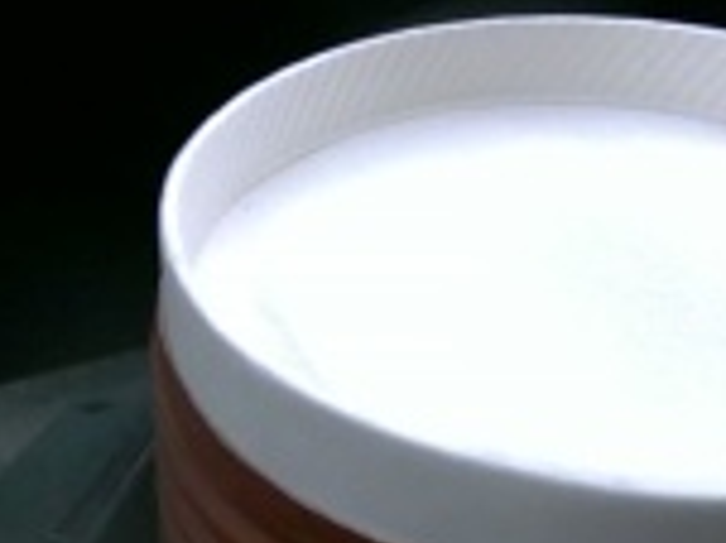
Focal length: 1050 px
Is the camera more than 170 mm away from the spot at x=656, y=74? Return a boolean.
false
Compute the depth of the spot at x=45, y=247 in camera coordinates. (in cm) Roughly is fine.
120
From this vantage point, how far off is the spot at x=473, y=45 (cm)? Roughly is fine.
10
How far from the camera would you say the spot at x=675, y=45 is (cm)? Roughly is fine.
10
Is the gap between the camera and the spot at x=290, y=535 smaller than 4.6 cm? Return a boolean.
false
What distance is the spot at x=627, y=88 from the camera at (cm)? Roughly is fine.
10
